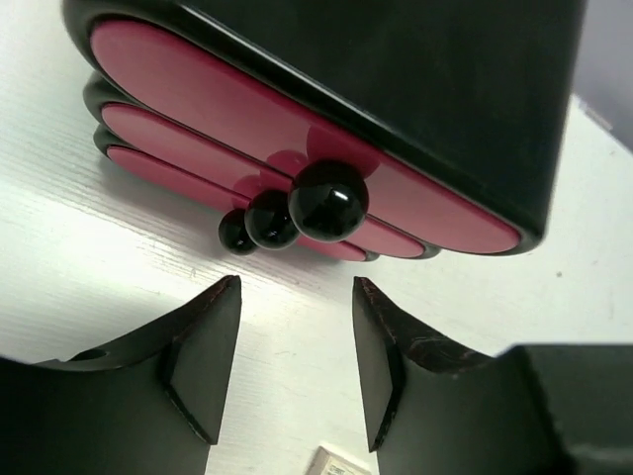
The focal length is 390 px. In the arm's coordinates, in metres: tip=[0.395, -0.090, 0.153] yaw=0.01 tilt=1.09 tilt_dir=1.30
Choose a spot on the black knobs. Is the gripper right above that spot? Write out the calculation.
Black knobs: at (328, 200)
Going straight down, the gripper lands at: (209, 288)
Offset right in the image: about 0.003 m
Offset up in the image: about 0.030 m
Image right, in the arm's axes = (cos(yaw), sin(yaw)) = (cos(0.01), sin(0.01)) = (1.000, 0.010)
Image up, in the arm's axes = (-sin(yaw), cos(yaw)) = (-0.010, 1.000)
Move = offset right * image right + offset up * image up = 0.003 * (1.000, 0.010) + 0.030 * (-0.010, 1.000) = (0.003, 0.030) m
Goal = tip + move = (0.395, -0.090) + (0.003, 0.030) = (0.398, -0.060) m
Distance to move = sqrt(0.003^2 + 0.030^2) = 0.030 m
Lined up (within 0.02 m)? 0.030 >= 0.02, so no
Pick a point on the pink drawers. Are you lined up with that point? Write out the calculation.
Pink drawers: at (198, 79)
Going straight down, the gripper lands at: (209, 288)
Offset right in the image: about -0.043 m
Offset up in the image: about 0.062 m
Image right, in the arm's axes = (cos(yaw), sin(yaw)) = (cos(0.01), sin(0.01)) = (1.000, 0.010)
Image up, in the arm's axes = (-sin(yaw), cos(yaw)) = (-0.010, 1.000)
Move = offset right * image right + offset up * image up = -0.043 * (1.000, 0.010) + 0.062 * (-0.010, 1.000) = (-0.044, 0.062) m
Goal = tip + move = (0.395, -0.090) + (-0.044, 0.062) = (0.351, -0.028) m
Distance to move = sqrt((-0.044)^2 + 0.062^2) = 0.076 m
Lined up (within 0.02 m)? 0.076 >= 0.02, so no
